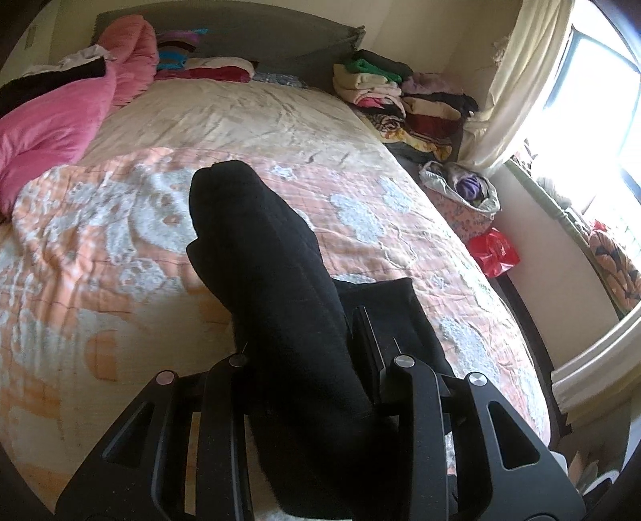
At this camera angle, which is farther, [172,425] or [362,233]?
[362,233]

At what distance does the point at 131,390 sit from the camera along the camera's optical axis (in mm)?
154

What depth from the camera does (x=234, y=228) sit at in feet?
0.411

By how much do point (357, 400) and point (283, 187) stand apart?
1.414 ft

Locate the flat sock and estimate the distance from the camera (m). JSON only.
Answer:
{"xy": [385, 305], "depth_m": 0.299}

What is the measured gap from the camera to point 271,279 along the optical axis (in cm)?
10.7

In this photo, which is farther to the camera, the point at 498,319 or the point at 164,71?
the point at 164,71

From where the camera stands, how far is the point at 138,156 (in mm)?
370

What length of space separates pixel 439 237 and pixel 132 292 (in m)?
0.564

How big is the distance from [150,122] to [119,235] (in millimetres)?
520

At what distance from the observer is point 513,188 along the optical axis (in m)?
1.267

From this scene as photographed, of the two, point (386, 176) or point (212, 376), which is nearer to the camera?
point (212, 376)

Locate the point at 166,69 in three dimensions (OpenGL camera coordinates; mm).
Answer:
(-925, 1119, -950)

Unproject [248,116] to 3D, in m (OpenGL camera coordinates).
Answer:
(-0.241, 0.470, -0.718)

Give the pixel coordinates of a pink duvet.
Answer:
(52, 120)

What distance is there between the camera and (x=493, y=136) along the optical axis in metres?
1.153

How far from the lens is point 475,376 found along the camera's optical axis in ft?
0.207

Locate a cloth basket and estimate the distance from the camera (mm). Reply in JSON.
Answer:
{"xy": [461, 192], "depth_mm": 1250}

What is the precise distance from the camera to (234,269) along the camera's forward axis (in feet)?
0.369

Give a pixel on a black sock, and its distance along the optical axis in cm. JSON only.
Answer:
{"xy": [261, 261], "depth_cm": 11.3}

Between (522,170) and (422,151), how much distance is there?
76.1 centimetres
